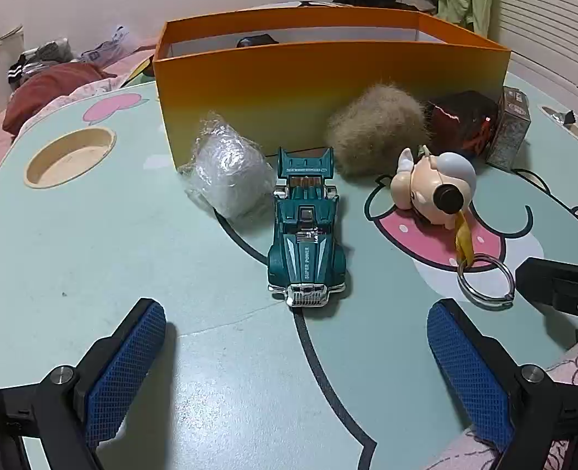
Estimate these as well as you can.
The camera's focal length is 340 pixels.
How far away from the viewer does the spot at (538, 70) sit? approx. 79.5 cm
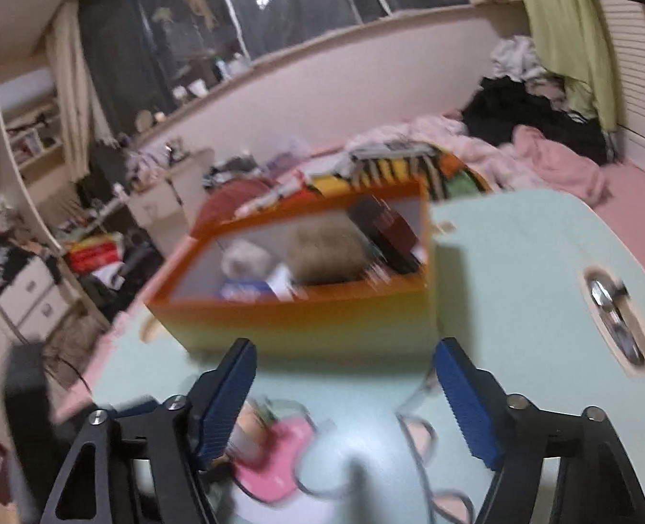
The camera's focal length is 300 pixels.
How far away from the viewer does the spot at (353, 408) sit? approx. 16.7 cm
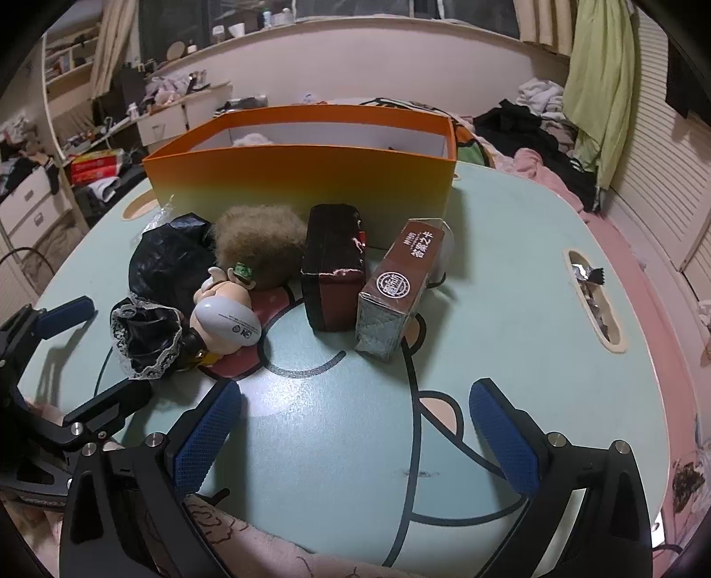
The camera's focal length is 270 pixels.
How far away from the viewer does the spot at (438, 281) sit? approx. 15.8 cm
